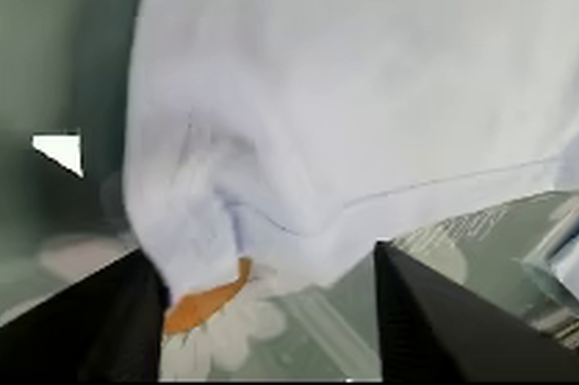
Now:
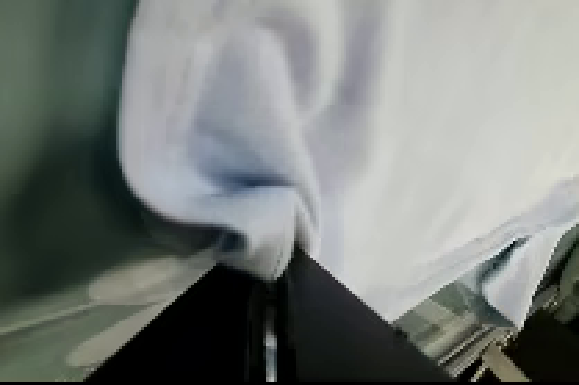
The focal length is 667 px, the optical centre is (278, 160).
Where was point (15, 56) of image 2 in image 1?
out of view
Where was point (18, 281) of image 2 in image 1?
out of view
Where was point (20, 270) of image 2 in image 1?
out of view
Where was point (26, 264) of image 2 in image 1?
out of view
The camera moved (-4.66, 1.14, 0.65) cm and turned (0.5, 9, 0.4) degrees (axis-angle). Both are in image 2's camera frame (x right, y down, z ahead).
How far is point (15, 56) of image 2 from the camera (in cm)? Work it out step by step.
In image 1: out of view, so can't triangulate
Estimated depth ≈ 10.0 cm
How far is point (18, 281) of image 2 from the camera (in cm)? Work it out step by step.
In image 1: out of view, so can't triangulate
Estimated depth ≈ 12.6 cm
